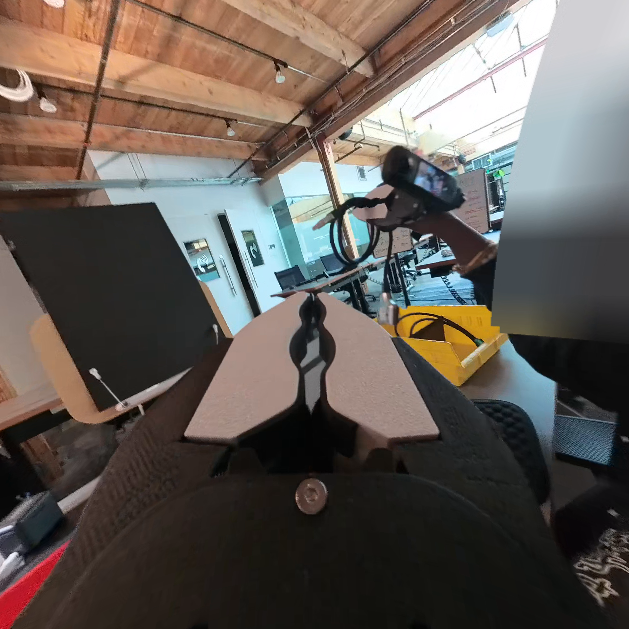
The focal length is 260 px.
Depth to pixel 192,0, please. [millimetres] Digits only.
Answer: 2336
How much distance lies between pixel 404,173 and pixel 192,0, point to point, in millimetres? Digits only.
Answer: 3490
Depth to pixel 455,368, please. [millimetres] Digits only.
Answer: 504
